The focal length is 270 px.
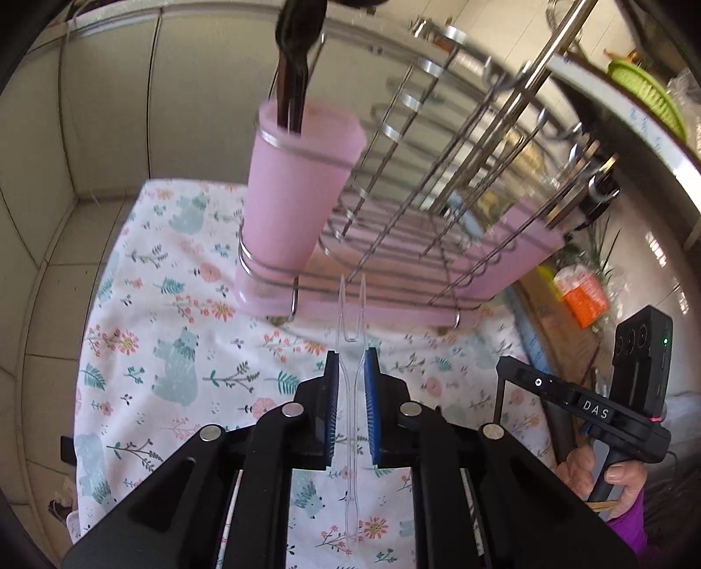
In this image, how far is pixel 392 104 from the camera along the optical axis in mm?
755

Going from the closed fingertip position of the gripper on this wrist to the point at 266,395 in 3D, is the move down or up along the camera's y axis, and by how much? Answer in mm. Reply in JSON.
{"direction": "down", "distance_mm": 50}

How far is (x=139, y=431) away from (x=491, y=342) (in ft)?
1.322

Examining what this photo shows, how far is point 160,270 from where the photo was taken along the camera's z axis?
8.04 inches

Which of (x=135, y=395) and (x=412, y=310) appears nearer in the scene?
(x=135, y=395)

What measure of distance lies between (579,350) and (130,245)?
2.241ft

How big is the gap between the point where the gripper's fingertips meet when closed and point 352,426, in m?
0.109

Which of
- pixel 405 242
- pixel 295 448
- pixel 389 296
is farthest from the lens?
pixel 405 242

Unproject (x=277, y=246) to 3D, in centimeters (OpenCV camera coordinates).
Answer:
(-4.9, -2.8, 17.5)

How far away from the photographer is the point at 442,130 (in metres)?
0.875

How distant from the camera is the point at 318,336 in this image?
0.792 ft

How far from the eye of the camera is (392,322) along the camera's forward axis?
255 mm

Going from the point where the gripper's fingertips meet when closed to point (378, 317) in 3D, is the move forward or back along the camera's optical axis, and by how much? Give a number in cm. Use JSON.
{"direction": "forward", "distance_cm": 11.7}

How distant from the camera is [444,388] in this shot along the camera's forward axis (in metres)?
0.261

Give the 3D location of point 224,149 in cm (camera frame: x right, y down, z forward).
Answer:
(-42.5, -46.9, 75.0)

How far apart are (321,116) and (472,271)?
0.569 feet

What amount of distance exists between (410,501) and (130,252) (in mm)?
345

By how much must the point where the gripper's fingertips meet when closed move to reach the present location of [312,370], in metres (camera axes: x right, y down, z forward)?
(-0.033, 0.034, 0.090)

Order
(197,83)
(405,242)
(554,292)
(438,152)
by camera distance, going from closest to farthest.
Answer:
1. (405,242)
2. (554,292)
3. (197,83)
4. (438,152)

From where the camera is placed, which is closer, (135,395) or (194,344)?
(135,395)

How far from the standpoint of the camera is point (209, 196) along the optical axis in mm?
271

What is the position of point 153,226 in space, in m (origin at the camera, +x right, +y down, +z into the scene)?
(-0.205, -0.065, 0.220)

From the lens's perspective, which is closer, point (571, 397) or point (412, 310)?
point (571, 397)

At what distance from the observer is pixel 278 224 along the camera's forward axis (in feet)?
0.518

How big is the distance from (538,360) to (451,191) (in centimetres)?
38.3

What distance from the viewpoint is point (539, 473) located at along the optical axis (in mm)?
46

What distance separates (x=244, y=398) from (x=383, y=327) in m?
0.152
